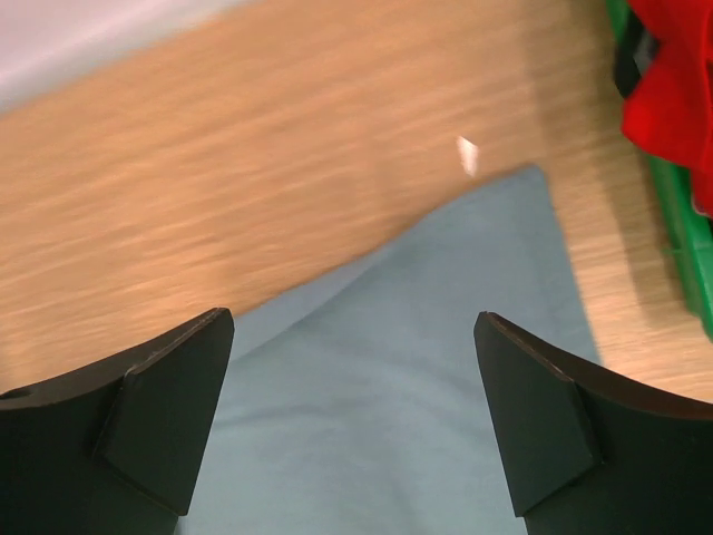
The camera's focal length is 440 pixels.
### Which side of the image would the small white scrap at (466, 149) move toward on its way to the grey-blue cloth at (352, 428), the left or the right?
left

### Which vertical direction in the frame gets the grey-blue cloth at (352, 428) over to the small white scrap at (466, 149)?
up

